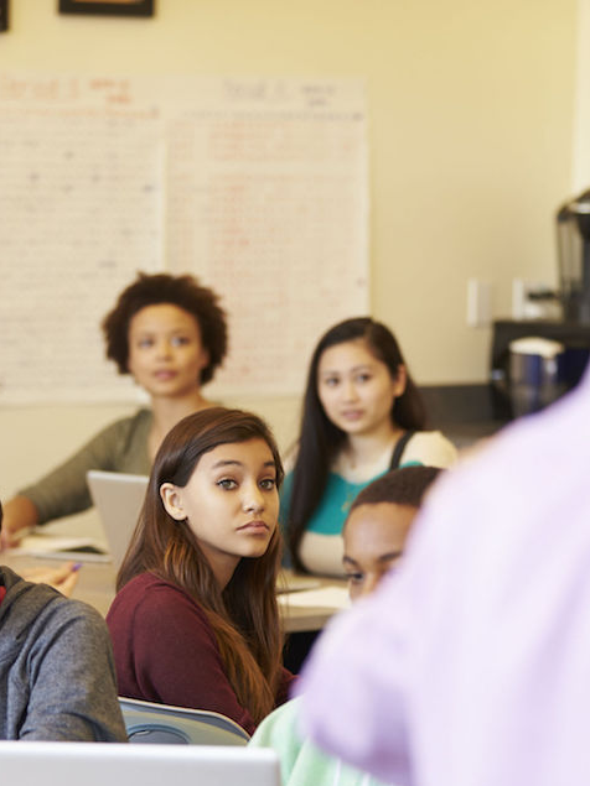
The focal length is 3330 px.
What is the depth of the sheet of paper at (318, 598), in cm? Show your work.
Opposite edges: (278, 598), (348, 598)
Real span ~ 13.4 cm
Apparent span = 348 - 278 = 70 px
Depth = focal length * real span / apparent span = 3330 * 13.4 / 70 = 637.5 cm
